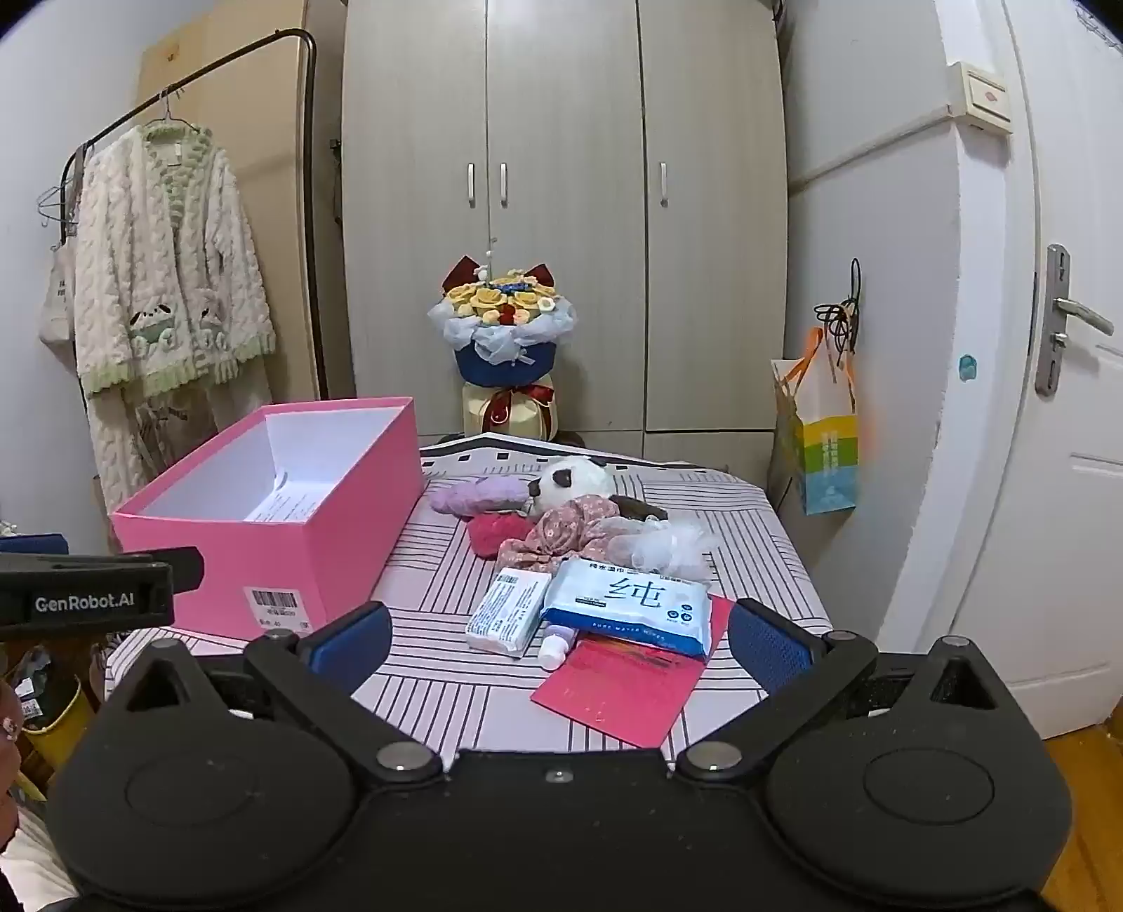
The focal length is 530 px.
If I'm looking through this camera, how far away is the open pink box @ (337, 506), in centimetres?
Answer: About 35.8 centimetres
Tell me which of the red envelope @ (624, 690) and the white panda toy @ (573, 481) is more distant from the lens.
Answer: The white panda toy
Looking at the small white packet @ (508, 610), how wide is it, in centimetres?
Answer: About 4.5 centimetres
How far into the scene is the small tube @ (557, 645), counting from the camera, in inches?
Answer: About 13.8 inches
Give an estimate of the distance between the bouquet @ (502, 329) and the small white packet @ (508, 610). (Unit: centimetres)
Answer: About 64.5 centimetres
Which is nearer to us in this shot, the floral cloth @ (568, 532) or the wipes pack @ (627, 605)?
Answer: The wipes pack
